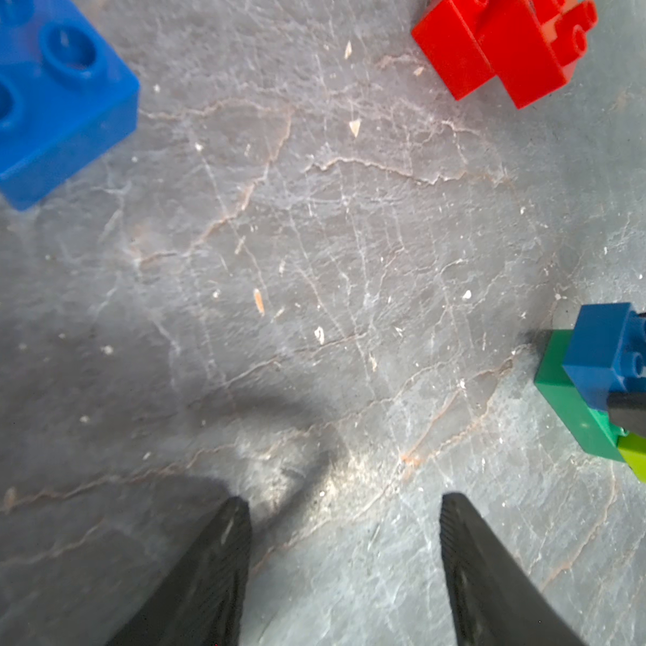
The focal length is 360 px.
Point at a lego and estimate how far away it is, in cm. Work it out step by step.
Location: (519, 41)
Edges: (425, 54), (583, 54)
Span in the image = 583 − 425 = 158 px
Actual span ≈ 5.5 cm
Depth = focal length × actual span / span in the image = 360 × 5.5 / 158 = 12.5 cm
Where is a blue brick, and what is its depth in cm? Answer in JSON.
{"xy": [612, 355], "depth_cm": 14.5}
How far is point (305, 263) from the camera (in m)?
0.111
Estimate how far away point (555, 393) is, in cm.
17.1
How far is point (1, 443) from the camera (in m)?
0.073
